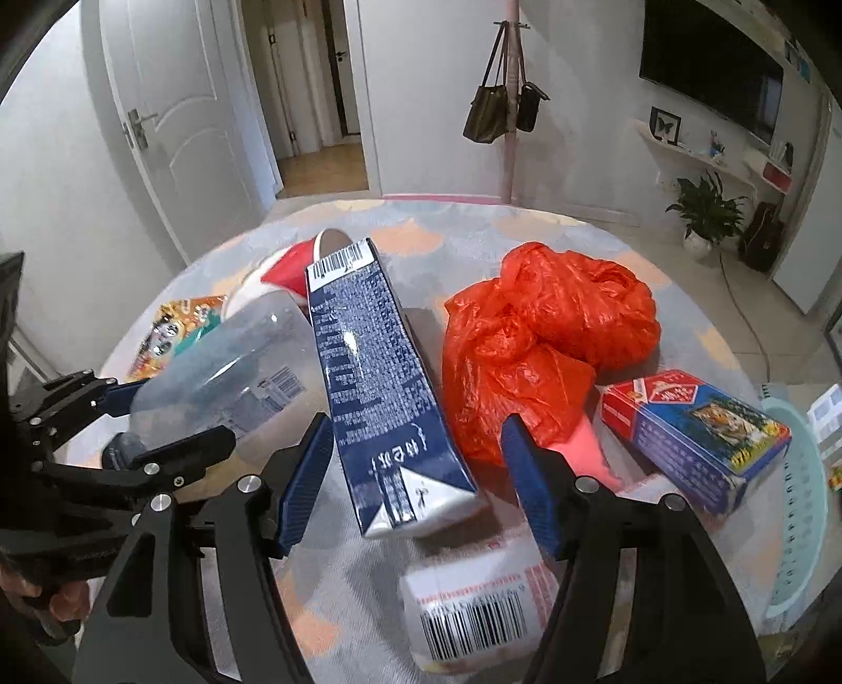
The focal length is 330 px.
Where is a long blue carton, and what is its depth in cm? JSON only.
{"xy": [410, 483], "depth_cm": 8.9}
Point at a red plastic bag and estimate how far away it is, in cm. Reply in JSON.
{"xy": [527, 335], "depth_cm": 14.0}
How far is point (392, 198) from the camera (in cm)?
166.4
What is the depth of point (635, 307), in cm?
13.9
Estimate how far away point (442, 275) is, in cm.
21.7
